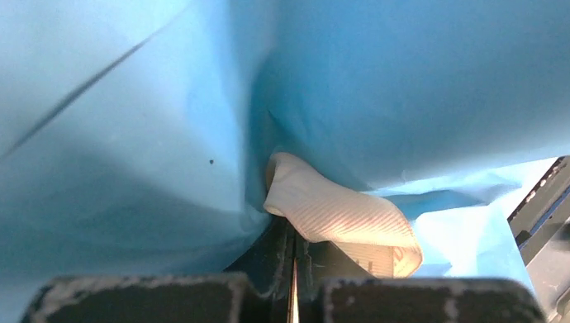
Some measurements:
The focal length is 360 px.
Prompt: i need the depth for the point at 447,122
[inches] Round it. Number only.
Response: 4

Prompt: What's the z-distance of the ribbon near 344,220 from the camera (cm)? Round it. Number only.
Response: 11

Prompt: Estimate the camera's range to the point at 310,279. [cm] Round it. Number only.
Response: 7

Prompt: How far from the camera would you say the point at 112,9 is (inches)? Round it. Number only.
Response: 3

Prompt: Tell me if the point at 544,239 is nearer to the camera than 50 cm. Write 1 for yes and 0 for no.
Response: 1

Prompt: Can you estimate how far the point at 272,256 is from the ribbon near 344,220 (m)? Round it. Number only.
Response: 0.03

